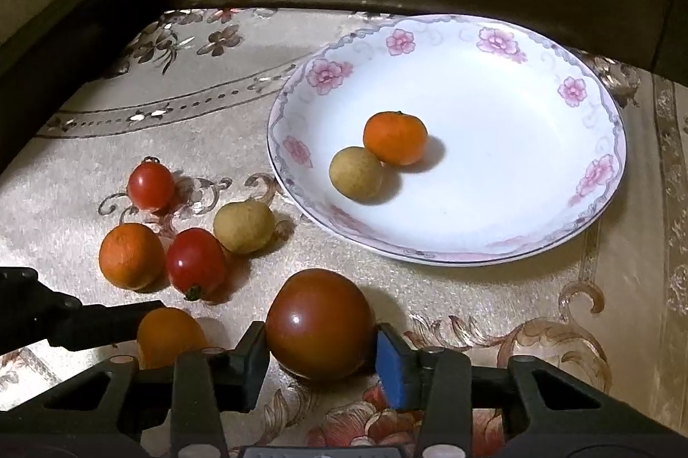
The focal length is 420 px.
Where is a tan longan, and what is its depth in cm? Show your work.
Pixel: (356, 174)
Edges: (333, 156), (382, 191)
Size in pixels = sqrt((382 - 333)^2 + (191 - 156)^2) = 60 px
Actual size: about 2.7 cm
Depth = focal length * actual size / size in pixels = 420 * 2.7 / 60 = 18.9 cm
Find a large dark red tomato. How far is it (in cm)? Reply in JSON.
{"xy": [320, 323], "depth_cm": 12.6}
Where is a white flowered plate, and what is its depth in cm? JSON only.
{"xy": [536, 185], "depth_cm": 18.1}
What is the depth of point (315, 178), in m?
0.198
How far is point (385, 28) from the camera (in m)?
0.240
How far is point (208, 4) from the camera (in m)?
0.360
